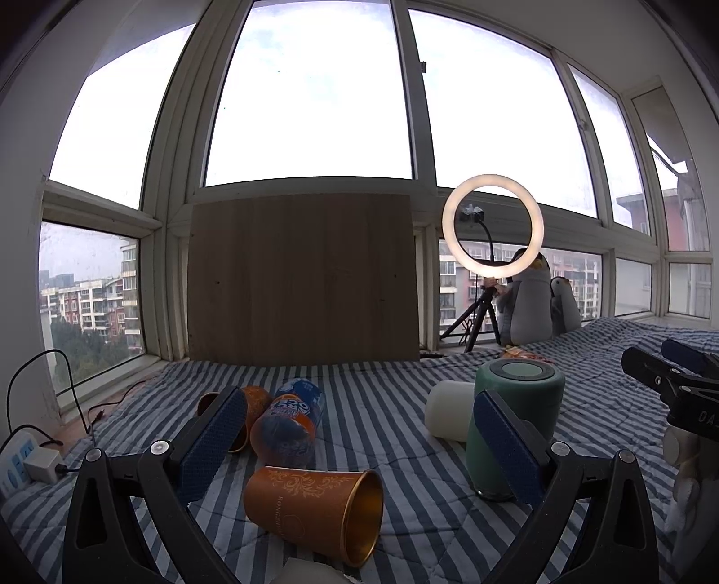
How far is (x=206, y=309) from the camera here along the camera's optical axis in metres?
0.572

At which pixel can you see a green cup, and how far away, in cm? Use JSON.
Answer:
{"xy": [528, 400], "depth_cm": 15.4}

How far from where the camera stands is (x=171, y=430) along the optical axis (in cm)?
27.2

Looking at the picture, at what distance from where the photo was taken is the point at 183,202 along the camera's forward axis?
591 millimetres

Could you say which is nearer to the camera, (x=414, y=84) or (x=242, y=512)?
(x=242, y=512)

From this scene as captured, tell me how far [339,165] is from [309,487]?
2.358ft

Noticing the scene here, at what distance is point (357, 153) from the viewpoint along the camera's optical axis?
0.671 m

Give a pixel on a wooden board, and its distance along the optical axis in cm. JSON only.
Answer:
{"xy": [301, 279], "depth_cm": 59.6}

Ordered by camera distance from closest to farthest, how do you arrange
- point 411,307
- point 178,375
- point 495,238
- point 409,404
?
point 409,404 → point 178,375 → point 411,307 → point 495,238

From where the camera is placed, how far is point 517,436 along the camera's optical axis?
0.071 meters

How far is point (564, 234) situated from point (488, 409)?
97.6cm

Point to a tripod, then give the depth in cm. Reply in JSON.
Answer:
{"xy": [492, 225], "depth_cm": 67.3}

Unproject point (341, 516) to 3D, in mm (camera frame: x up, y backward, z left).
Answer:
(-113, -117, 11)

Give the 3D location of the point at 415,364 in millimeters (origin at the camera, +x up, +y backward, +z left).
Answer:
(-122, -573, -116)

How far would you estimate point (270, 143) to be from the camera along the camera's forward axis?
0.635 meters

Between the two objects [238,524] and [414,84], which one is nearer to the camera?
[238,524]

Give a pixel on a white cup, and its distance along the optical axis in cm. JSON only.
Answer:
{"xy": [450, 416], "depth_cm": 27.0}

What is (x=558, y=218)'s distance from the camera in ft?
2.418

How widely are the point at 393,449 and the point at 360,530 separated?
0.426ft

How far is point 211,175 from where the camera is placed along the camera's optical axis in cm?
62.2

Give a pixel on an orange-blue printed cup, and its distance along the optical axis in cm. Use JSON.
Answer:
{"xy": [288, 422], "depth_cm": 23.8}

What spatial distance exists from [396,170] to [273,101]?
0.428m

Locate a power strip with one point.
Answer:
(18,461)
